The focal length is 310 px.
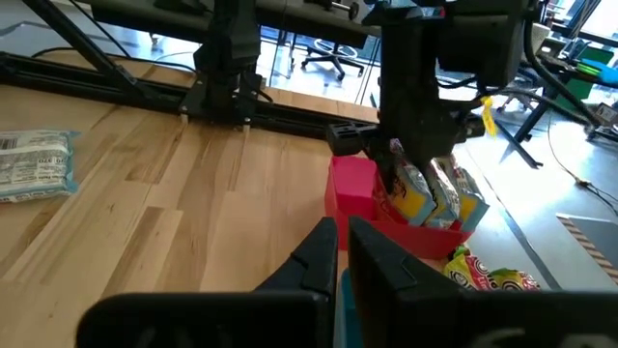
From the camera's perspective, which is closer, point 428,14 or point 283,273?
point 283,273

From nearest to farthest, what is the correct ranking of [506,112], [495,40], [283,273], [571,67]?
[283,273] < [495,40] < [571,67] < [506,112]

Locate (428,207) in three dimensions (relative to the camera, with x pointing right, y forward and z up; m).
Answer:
(0.129, 0.356, -0.038)

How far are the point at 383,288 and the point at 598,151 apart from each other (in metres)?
4.444

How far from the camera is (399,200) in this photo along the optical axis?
372mm

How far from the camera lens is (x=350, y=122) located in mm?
644

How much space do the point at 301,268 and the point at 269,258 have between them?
32.0cm

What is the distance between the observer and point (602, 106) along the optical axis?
150.41 inches

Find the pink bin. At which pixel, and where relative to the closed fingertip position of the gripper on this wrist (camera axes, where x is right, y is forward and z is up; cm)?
[352,193], offset (4.4, 34.6, -1.0)

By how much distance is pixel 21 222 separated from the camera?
1.089 ft

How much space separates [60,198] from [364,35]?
2.382 ft

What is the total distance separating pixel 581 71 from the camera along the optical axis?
2331 mm

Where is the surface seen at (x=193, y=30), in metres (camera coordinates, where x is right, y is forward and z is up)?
(-0.299, 0.762, 0.353)

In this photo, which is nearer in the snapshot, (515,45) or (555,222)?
(515,45)

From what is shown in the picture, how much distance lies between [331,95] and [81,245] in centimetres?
266.2

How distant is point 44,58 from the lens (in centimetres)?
56.4

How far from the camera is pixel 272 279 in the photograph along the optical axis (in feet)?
0.205

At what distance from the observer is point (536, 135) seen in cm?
325.2
